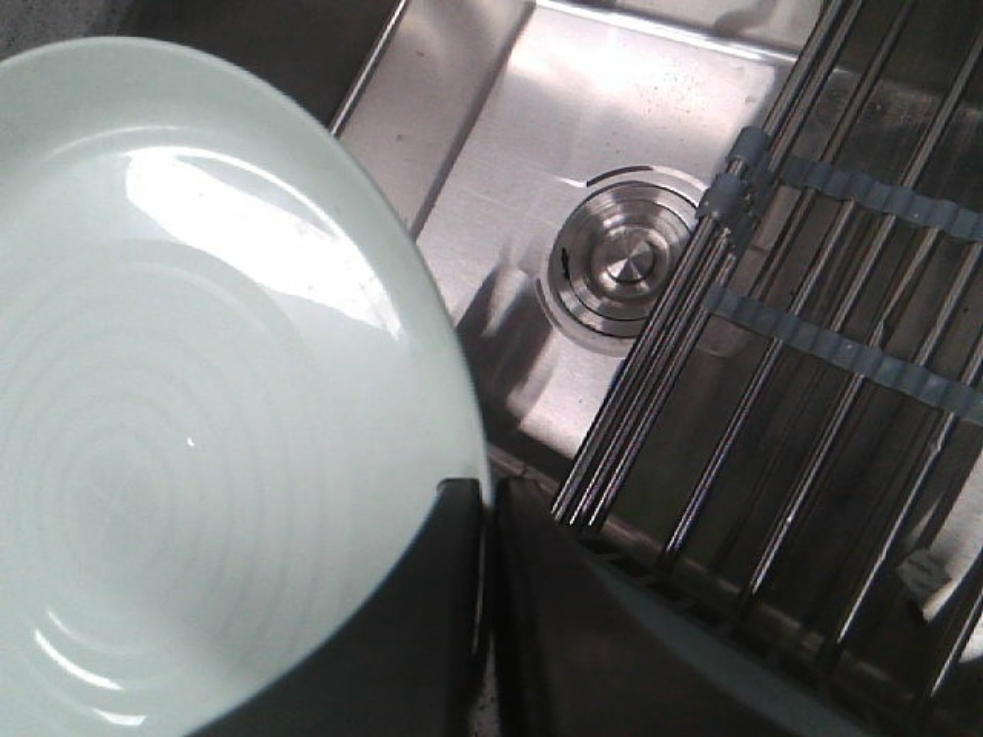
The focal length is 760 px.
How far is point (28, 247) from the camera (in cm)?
17.3
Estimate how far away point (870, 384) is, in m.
0.33
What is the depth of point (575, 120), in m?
0.57
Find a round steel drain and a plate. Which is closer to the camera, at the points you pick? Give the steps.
Round steel drain: pixel (619, 244), depth ~ 53.4 cm
Plate: pixel (237, 399), depth ~ 16.0 cm
Compare the depths: 16.0 < 53.4
Closer: plate
